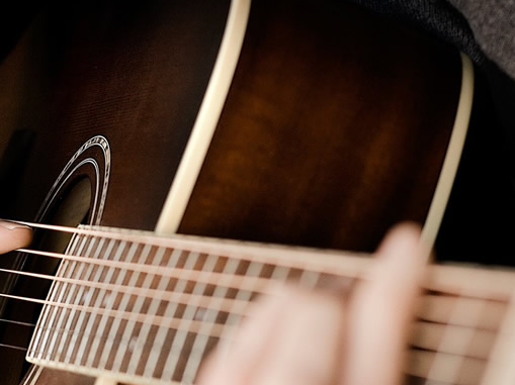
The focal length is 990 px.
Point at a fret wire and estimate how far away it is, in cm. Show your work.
Pixel: (187, 318)
Endpoints: (165, 380), (209, 254)
Apparent size = √((209 − 165)² + (380 − 254)²) = 133 px
True size ≈ 4.6 cm
Depth = focal length × true size ÷ apparent size = 990 × 4.6 ÷ 133 = 34.2 cm
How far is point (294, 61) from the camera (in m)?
0.404
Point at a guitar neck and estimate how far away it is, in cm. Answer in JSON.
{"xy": [222, 283], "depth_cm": 33.5}
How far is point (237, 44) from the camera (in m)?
0.398
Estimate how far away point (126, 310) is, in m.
0.370
